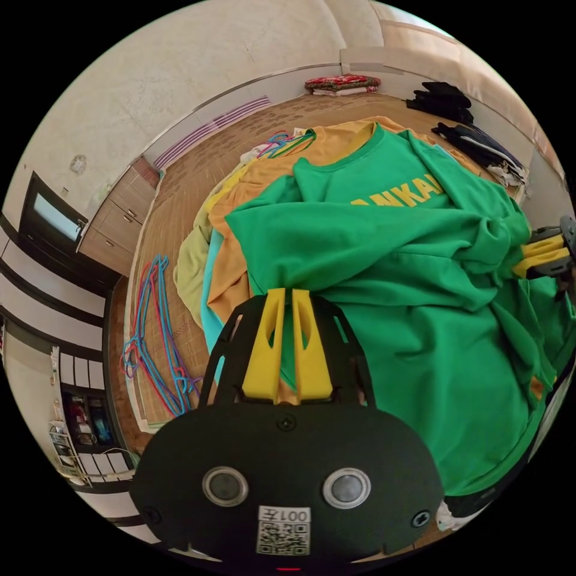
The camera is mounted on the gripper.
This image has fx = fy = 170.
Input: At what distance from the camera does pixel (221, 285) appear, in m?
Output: about 0.240 m
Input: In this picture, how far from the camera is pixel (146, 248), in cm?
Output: about 53.6 cm
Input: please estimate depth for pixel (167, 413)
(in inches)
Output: about 9.6 in
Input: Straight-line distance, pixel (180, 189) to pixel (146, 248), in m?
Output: about 0.365 m
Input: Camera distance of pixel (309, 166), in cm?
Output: about 28.3 cm
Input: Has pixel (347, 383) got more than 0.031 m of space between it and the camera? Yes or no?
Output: yes
